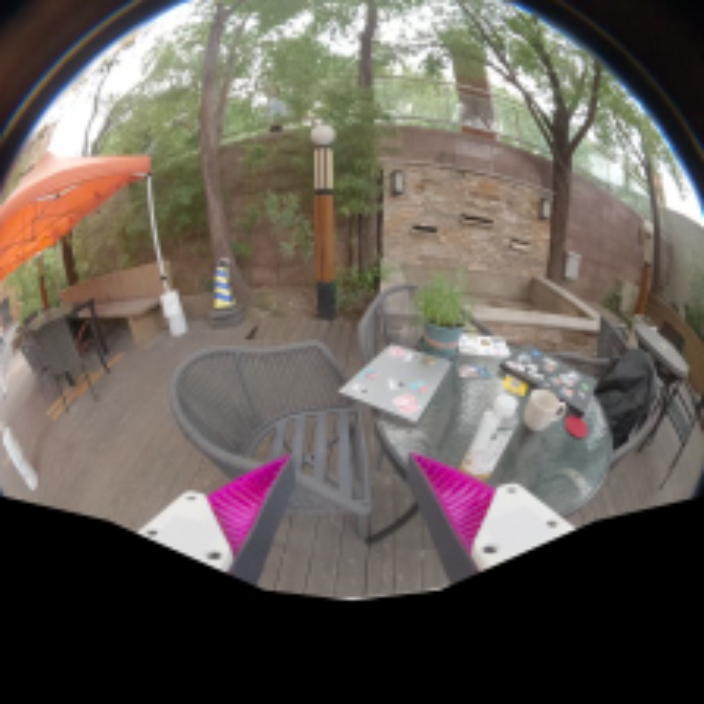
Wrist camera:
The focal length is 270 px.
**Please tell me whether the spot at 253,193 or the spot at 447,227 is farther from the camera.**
Ranking the spot at 253,193 and the spot at 447,227 by depth, the farther comes out as the spot at 447,227.

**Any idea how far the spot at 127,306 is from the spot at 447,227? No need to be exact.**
The spot at 447,227 lies at a distance from the spot at 127,306 of about 14 feet.

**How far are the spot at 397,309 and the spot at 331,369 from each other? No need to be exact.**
The straight-line distance between the spot at 397,309 and the spot at 331,369 is 3 feet.

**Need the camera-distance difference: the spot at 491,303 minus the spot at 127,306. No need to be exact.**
Along the optical axis, the spot at 491,303 is offset behind the spot at 127,306 by 4 feet.

